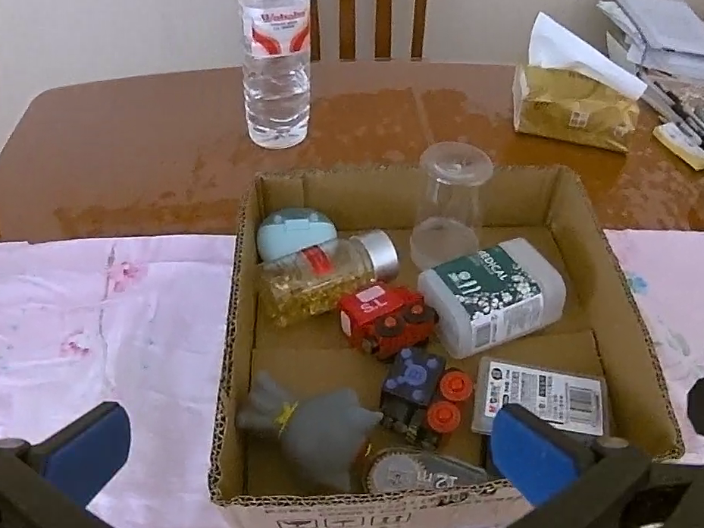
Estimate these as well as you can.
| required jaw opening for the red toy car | 2.2 inches |
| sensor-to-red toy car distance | 13.8 inches |
